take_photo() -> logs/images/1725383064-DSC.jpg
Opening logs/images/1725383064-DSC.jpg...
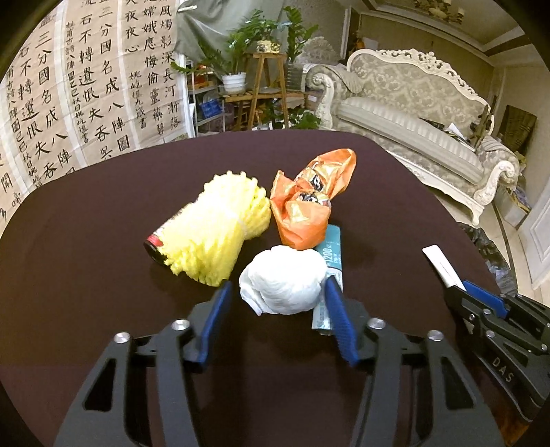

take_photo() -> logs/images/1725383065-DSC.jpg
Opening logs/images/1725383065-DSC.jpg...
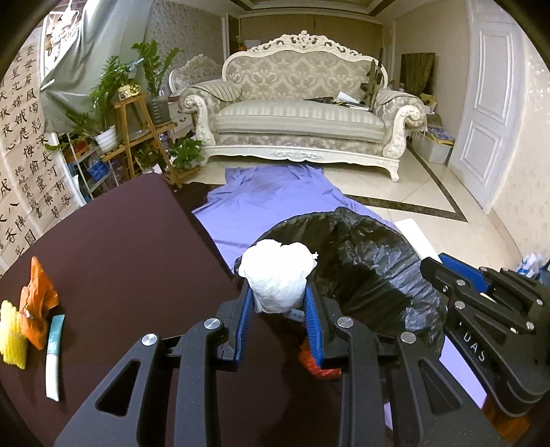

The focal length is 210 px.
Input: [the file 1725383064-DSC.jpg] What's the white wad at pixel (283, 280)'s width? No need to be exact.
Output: Approx. 49 mm
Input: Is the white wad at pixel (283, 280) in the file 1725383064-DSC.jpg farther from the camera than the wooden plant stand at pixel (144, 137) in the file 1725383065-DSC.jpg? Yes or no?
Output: No
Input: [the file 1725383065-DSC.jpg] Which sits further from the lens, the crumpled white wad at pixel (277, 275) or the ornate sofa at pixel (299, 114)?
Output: The ornate sofa
